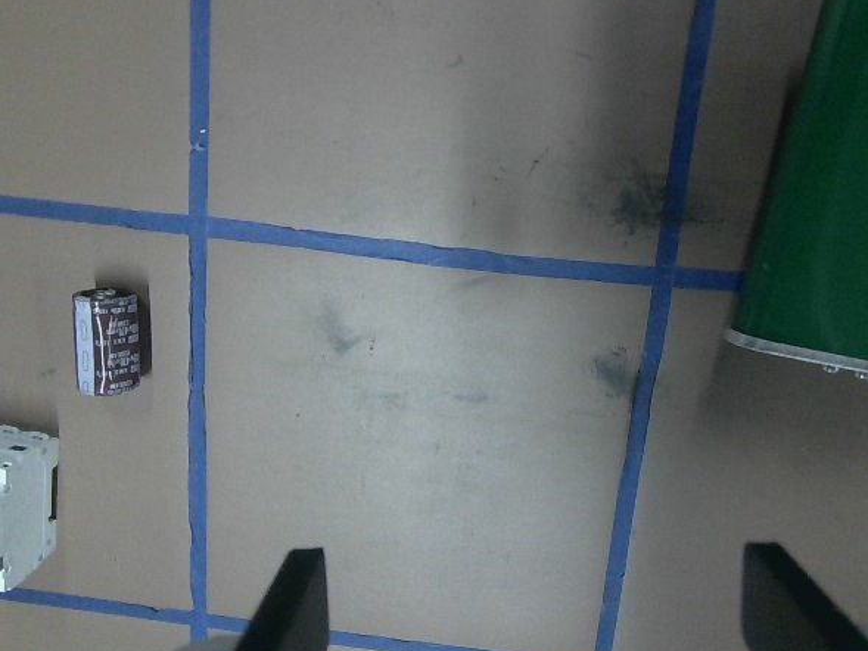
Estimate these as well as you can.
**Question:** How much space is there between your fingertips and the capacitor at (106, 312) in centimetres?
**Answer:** 27.4 centimetres

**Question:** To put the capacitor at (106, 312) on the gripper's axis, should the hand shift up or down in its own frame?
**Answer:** up

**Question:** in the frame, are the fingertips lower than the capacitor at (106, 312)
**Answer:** yes

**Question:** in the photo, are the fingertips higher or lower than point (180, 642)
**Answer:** higher

